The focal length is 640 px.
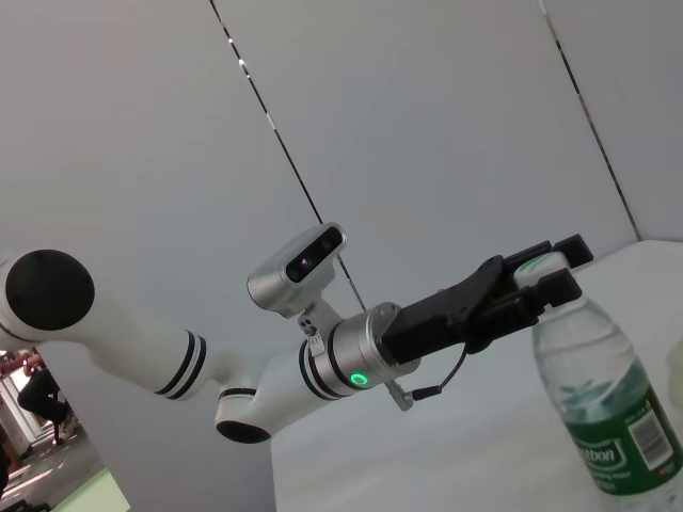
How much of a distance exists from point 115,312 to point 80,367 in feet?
1.17

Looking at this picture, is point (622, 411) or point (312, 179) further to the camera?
point (312, 179)

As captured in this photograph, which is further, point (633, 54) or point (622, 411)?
point (633, 54)

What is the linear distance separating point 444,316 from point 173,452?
1.821 ft

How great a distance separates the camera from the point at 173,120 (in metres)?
0.83

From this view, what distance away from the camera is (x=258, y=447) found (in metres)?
0.88

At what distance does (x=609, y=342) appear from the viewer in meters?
0.39

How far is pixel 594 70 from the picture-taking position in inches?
33.92

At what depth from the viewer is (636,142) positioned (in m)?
0.85

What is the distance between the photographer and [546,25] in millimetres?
897

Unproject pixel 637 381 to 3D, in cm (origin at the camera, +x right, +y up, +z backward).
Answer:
(17.4, -7.5, -39.2)

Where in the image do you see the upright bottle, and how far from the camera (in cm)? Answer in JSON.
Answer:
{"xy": [604, 400], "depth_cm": 39.1}

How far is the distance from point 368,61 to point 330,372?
19.72 inches

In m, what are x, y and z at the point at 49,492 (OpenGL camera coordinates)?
(-1.492, -1.173, -3.250)

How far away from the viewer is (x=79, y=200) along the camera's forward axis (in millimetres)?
819

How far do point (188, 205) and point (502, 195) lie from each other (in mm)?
432

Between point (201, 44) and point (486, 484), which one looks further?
point (201, 44)

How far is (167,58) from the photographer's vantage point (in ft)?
2.69
